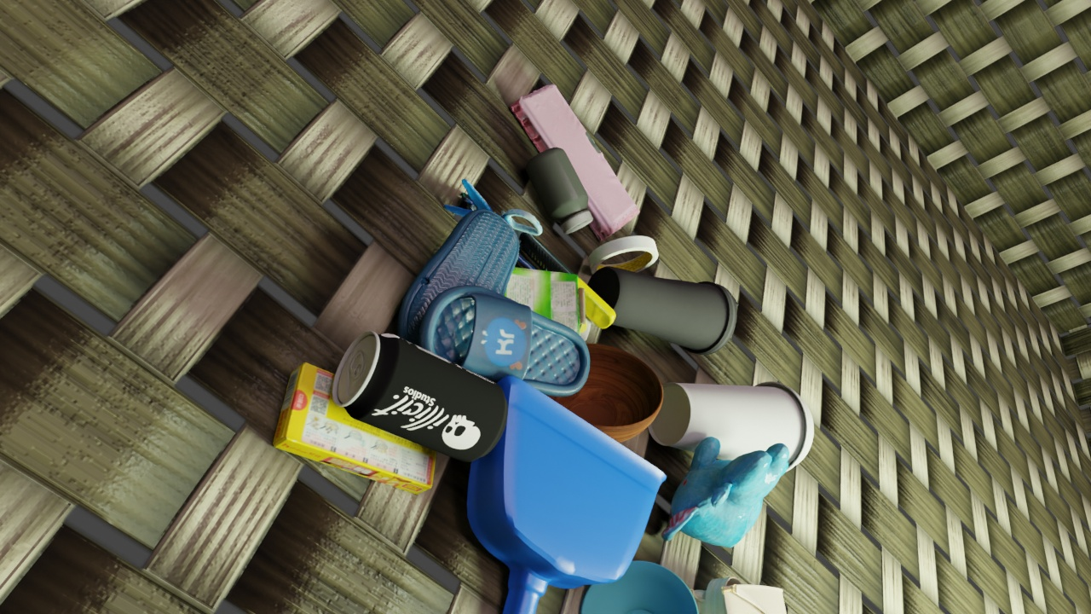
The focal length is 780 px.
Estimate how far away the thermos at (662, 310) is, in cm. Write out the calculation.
Edge pixels: (588, 284), (737, 307)
Actual size parallel to the image plane ~ 20.9 cm
Size in pixels = sqrt((737 - 588)**2 + (307 - 284)**2) = 151 px
Distance from the camera = focal length * actual size / size in pixels = 780 * 20.9 / 151 = 108.0 cm
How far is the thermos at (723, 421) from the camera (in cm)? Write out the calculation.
Edge pixels: (660, 407), (813, 431)
Actual size parallel to the image plane ~ 21.0 cm
Size in pixels = sqrt((813 - 660)**2 + (431 - 407)**2) = 155 px
Distance from the camera = focal length * actual size / size in pixels = 780 * 21.0 / 155 = 105.7 cm
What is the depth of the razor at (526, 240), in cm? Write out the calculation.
Edge pixels: (466, 192), (536, 268)
Actual size parallel to the image plane ~ 12.7 cm
Size in pixels = sqrt((536 - 466)**2 + (268 - 192)**2) = 103 px
Distance from the camera = focal length * actual size / size in pixels = 780 * 12.7 / 103 = 96.2 cm
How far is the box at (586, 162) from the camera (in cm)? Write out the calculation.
Edge pixels: (529, 93), (622, 227)
Actual size parallel to the image plane ~ 23.6 cm
Size in pixels = sqrt((622 - 529)**2 + (227 - 93)**2) = 163 px
Distance from the camera = focal length * actual size / size in pixels = 780 * 23.6 / 163 = 112.9 cm
